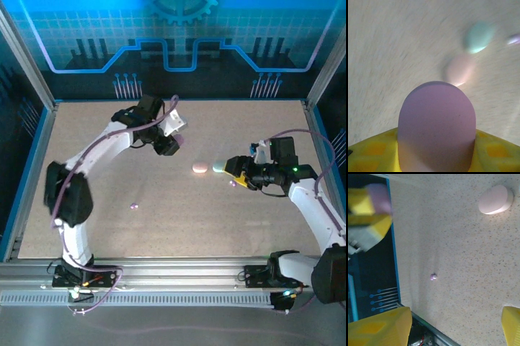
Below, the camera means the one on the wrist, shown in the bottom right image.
required vertical end effector shift to the pink case at (495,200), wrist frame (mm) ... 61 up
left or right from the jaws to the pink case at (495,200) ... right
the small earbud at (433,276) distance from fingertips (mm) ... 351
forward gap from the jaw tips along the approach axis to the pink case at (495,200) (mm) ... 181
